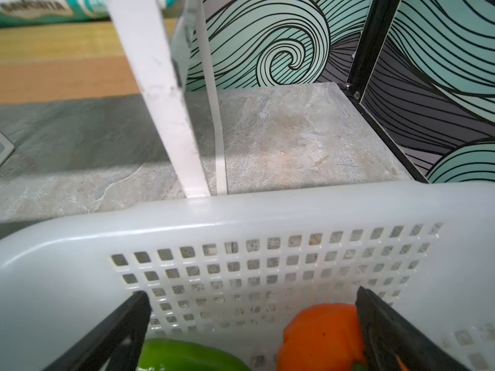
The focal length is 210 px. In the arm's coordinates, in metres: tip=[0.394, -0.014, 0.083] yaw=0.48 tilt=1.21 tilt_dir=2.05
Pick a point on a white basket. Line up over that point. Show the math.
White basket: at (234, 218)
Where the gripper would land: (247, 326)
Gap right in the picture ≈ -0.006 m
Gap up in the picture ≈ 0.025 m
Picture right, in the arm's axes = (cos(yaw), sin(yaw)) = (cos(0.48), sin(0.48)) = (0.887, 0.462)
Picture up, in the arm's axes = (-sin(yaw), cos(yaw)) = (-0.462, 0.887)
Move = gap right * picture right + gap up * picture up = -0.006 * (0.887, 0.462) + 0.025 * (-0.462, 0.887) = (-0.017, 0.019) m
Goal = tip + move = (0.394, -0.014) + (-0.017, 0.019) = (0.377, 0.005) m
Distance to move = sqrt((-0.017)^2 + 0.019^2) = 0.025 m
Lined up before moving (within 0.02 m)? 0.025 >= 0.02, so no
